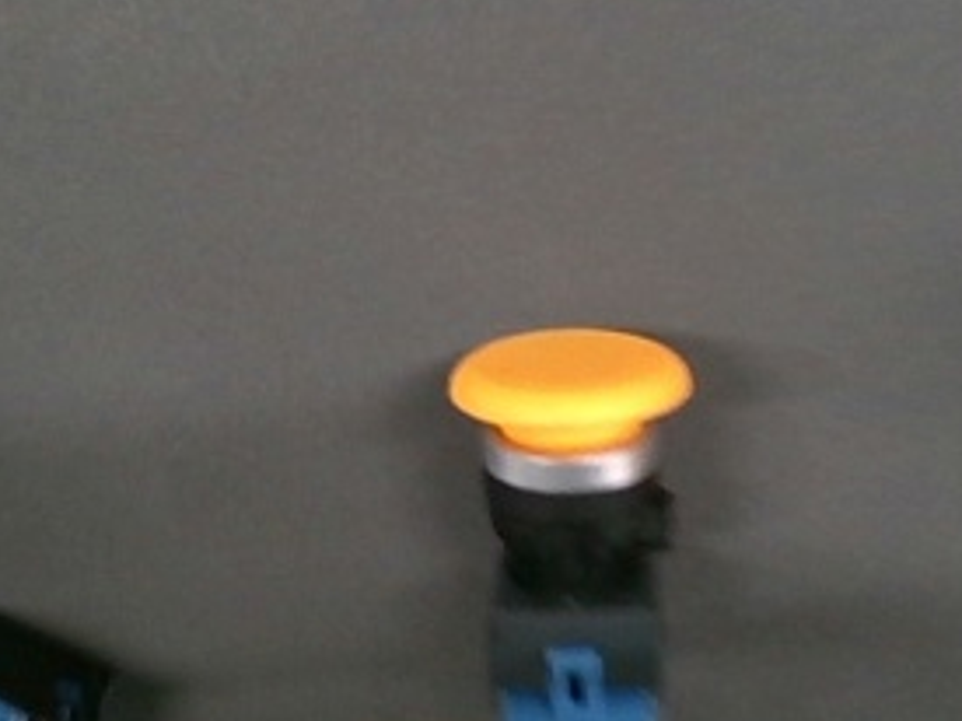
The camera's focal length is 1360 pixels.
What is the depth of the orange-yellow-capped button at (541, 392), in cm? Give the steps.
Real size ~ 4.0 cm
Edge pixels: (449, 392), (690, 392)
Apparent size = 690 - 449 = 241 px
Depth = focal length * real size / apparent size = 1360 * 4.0 / 241 = 22.6 cm
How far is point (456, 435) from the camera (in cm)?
25.5
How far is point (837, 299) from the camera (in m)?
0.24
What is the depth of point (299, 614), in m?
0.26
